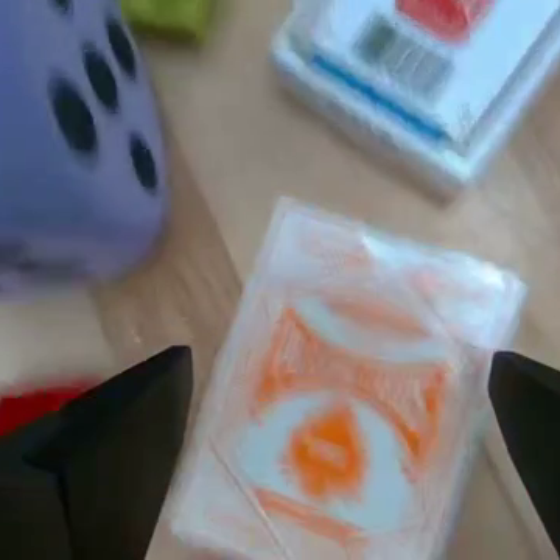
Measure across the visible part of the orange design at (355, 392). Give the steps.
Physical size ≈ 4.7 cm
Endpoints: (263, 360), (438, 422)
Size in pixels = √((438 - 263)² + (422 - 360)²) = 186 px
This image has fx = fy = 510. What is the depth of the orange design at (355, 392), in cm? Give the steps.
Depth = focal length × physical size / size in pixels = 510 × 4.7 / 186 = 12.9 cm
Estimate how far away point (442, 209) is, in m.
0.147
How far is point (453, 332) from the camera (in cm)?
12.6
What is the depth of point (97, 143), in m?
0.110
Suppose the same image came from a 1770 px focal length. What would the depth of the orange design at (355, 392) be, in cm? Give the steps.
Depth = focal length × physical size / size in pixels = 1770 × 4.7 / 186 = 44.7 cm
